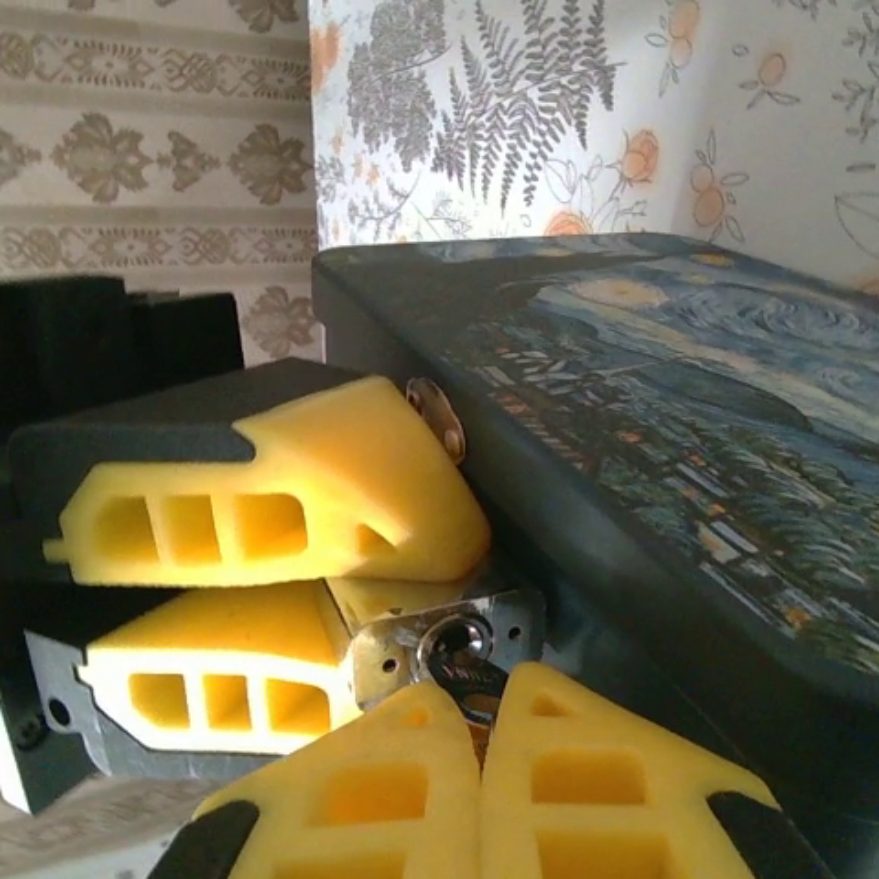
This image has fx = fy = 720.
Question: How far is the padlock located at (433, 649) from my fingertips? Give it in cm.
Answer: 1.3 cm

